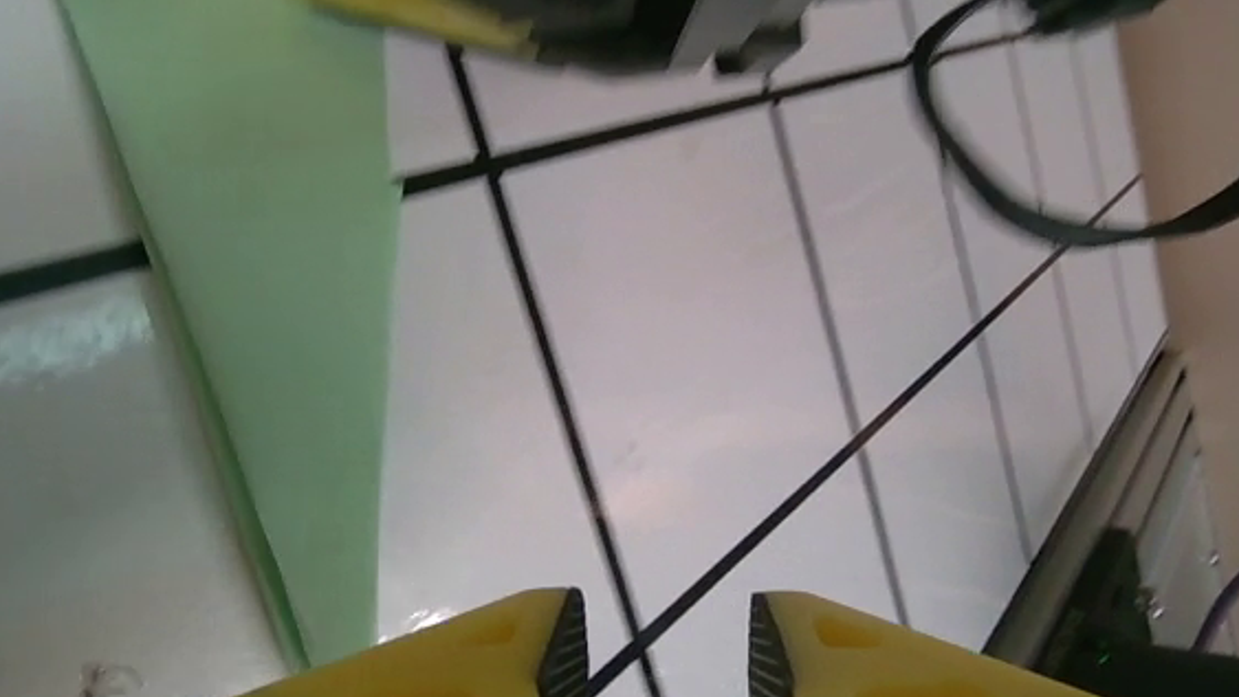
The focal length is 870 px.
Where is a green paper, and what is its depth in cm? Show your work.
Pixel: (267, 220)
Edge pixels: (173, 296), (399, 217)
Span in pixels = √((399 − 173)² + (296 − 217)²) = 239 px
True span ≈ 3.8 cm
Distance from the camera = focal length × true span / span in pixels = 870 × 3.8 / 239 = 13.8 cm
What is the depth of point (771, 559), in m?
0.214
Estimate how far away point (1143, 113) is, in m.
0.544
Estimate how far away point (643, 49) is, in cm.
11.3
